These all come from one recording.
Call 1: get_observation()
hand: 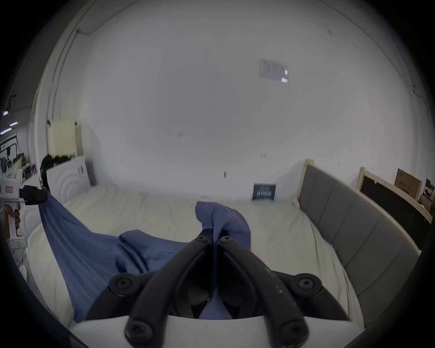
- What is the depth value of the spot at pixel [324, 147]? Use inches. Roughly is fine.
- 32 inches
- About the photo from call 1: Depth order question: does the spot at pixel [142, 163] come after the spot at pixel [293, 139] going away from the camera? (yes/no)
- yes
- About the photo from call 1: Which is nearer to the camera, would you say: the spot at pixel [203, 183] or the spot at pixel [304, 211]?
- the spot at pixel [304, 211]
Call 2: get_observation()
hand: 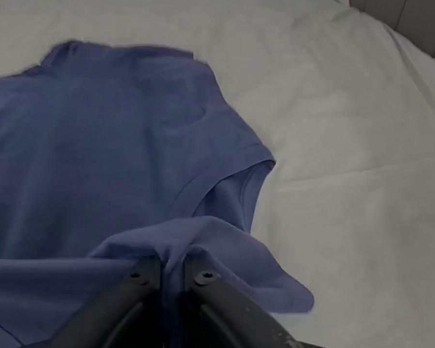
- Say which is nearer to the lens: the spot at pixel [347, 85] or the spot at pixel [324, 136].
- the spot at pixel [324, 136]
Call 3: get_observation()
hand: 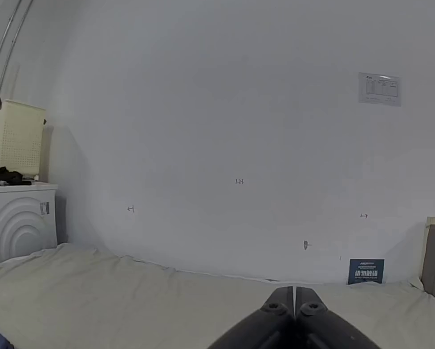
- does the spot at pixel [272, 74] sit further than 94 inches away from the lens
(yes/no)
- no
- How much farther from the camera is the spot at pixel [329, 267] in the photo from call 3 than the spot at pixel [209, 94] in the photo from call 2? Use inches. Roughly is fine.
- 31 inches
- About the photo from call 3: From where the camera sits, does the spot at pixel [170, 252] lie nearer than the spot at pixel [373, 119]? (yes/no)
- no
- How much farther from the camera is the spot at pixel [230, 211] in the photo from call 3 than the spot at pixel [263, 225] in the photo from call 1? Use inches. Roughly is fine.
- 23 inches
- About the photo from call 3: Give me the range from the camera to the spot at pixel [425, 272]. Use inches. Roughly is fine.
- 31 inches
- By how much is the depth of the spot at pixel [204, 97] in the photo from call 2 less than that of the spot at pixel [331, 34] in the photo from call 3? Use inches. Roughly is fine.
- 32 inches
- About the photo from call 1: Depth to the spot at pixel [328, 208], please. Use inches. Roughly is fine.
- 19 inches
